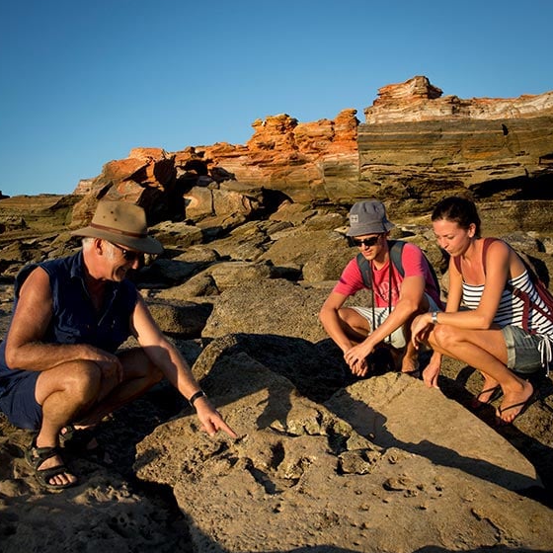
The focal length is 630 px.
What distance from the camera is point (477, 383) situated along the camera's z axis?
4.39 m

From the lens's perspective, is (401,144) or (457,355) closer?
(457,355)

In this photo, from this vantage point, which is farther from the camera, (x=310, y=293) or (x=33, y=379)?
(x=310, y=293)

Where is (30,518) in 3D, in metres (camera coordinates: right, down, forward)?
(-1.09, 1.07, 2.79)

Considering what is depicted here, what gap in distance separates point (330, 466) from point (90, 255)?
1.60 meters

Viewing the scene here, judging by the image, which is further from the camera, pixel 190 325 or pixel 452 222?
pixel 190 325

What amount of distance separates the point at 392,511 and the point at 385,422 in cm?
106

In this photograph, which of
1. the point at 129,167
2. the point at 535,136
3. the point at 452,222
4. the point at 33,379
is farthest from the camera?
the point at 129,167

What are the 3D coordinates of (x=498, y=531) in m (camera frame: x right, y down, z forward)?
(0.86, 0.99, 2.44)

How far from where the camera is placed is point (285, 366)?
442 cm

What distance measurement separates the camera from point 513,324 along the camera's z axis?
13.1 feet

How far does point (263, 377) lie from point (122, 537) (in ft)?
4.16

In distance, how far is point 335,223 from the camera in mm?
19776

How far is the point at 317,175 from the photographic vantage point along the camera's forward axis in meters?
25.8

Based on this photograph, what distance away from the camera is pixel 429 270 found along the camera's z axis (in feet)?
14.6

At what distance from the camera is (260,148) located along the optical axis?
28936mm

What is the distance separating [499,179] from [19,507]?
1622 centimetres

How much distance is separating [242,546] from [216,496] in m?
0.41

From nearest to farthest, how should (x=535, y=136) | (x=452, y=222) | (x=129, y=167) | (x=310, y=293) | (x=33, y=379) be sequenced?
(x=33, y=379), (x=452, y=222), (x=310, y=293), (x=535, y=136), (x=129, y=167)

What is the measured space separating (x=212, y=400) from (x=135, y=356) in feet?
1.72

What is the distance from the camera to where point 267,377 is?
3741 mm

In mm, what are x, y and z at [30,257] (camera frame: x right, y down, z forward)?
(-7418, -579, 19121)

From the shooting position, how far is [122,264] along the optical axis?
10.6ft
